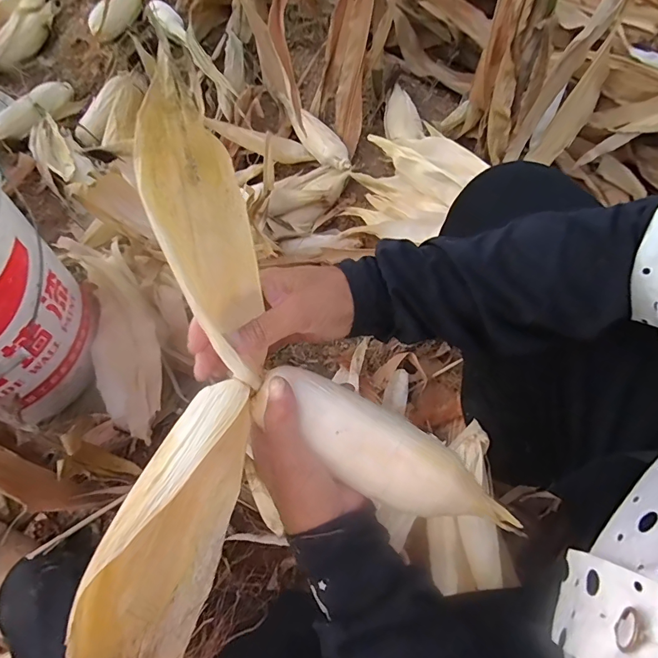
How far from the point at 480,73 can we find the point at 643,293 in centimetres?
59.6

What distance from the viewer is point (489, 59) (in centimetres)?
66.8

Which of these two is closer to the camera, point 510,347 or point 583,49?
point 510,347

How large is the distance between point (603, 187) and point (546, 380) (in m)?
0.587

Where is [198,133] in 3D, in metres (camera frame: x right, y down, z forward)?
(-0.072, -0.107, 0.231)

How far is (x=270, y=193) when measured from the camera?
0.716 metres

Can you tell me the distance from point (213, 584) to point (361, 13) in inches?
30.61

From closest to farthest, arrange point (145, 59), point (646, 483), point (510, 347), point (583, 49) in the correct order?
point (646, 483) → point (510, 347) → point (583, 49) → point (145, 59)

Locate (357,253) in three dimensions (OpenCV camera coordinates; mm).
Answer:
(49, -130, 723)

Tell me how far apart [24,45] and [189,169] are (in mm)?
1276

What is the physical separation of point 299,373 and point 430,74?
36.95 inches

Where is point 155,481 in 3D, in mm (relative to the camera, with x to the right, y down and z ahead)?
(-99, 87, 240)

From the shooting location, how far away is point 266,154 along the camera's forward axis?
0.754 metres

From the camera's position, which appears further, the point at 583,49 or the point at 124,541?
the point at 583,49

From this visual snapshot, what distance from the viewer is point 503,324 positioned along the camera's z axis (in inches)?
12.27

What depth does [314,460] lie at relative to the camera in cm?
28.8

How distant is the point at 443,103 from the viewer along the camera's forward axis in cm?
89.0

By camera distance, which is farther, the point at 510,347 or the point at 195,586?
the point at 510,347

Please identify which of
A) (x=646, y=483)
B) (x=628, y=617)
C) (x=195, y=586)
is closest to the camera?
(x=628, y=617)

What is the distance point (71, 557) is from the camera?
49.7cm

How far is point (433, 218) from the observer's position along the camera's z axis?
0.660m

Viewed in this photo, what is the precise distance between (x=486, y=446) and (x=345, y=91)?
627mm

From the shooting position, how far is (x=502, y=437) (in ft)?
1.742
